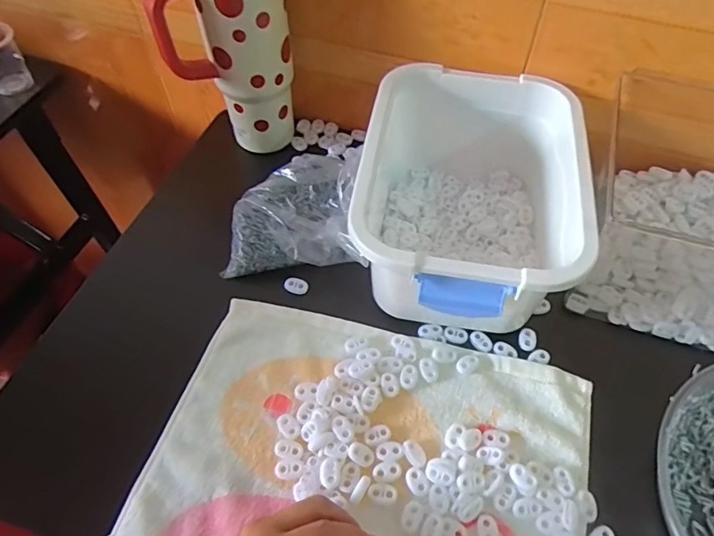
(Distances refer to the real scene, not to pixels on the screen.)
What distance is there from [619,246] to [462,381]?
217mm

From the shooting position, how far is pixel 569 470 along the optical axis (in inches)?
14.87

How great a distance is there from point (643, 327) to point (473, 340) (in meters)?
0.163

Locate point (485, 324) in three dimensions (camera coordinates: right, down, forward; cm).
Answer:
(12.1, 5.3, 45.5)

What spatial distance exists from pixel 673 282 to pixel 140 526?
50.5 cm

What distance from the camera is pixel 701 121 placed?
1.550 feet

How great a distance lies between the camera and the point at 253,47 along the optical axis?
49.7cm

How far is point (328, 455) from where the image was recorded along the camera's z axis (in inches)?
15.07

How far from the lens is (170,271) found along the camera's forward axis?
1.865ft

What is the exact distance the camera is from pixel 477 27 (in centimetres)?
48.6

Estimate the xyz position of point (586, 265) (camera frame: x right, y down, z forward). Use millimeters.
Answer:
(168, -2, 354)

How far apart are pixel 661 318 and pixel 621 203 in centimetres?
12.0

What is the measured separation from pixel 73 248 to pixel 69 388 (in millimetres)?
487

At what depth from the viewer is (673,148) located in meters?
0.502

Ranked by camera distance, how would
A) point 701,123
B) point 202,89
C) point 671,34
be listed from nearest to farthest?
1. point 671,34
2. point 701,123
3. point 202,89

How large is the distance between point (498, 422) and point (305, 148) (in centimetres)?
39.1

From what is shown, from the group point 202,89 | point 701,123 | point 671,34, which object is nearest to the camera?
point 671,34

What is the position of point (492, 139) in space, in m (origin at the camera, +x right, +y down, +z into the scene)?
(0.158, -0.148, 0.572)

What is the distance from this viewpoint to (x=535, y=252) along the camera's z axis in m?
0.477

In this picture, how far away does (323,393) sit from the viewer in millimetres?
414

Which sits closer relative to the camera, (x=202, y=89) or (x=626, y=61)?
(x=626, y=61)

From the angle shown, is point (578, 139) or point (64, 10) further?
point (64, 10)

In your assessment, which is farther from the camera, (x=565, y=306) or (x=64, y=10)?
(x=64, y=10)
